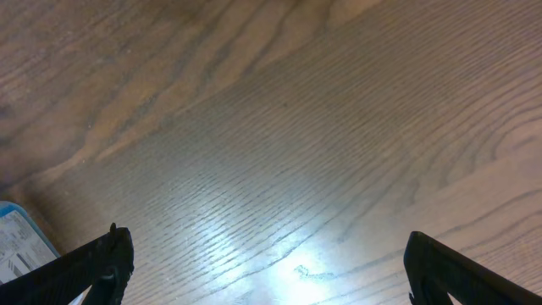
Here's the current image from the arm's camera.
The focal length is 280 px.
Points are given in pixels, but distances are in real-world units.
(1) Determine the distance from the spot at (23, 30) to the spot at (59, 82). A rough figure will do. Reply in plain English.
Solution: The Euclidean distance from the spot at (23, 30) to the spot at (59, 82) measures 4 centimeters.
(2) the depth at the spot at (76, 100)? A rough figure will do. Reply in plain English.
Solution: The scene depth at the spot at (76, 100) is 22 centimeters.
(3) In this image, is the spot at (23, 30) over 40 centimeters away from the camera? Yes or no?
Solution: No
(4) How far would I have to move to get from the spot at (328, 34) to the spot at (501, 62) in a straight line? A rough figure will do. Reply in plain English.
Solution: The spot at (328, 34) and the spot at (501, 62) sit about 15 centimeters from each other.
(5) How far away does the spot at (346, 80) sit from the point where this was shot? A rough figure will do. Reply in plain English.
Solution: From where the picture was taken, the spot at (346, 80) is about 23 centimeters away.
